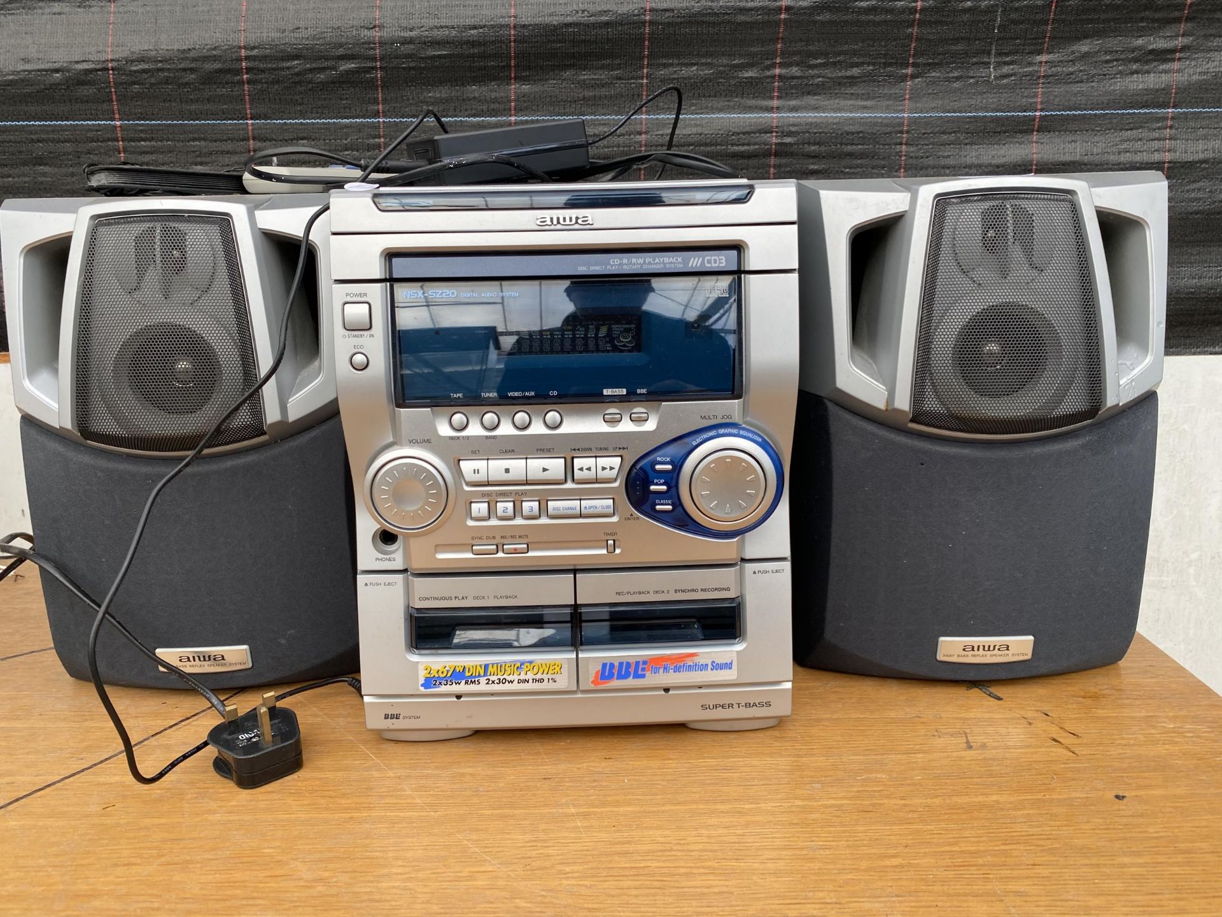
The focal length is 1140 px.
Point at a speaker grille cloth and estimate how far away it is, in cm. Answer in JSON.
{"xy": [1007, 318], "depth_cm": 65.9}
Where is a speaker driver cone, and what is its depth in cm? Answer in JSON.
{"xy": [998, 363], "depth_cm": 66.5}
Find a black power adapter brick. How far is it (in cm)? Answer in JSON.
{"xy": [508, 143], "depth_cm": 71.9}
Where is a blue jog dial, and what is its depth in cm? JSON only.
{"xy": [709, 482], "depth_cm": 63.2}
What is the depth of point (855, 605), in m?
0.72
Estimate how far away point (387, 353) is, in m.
0.62
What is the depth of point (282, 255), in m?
0.69
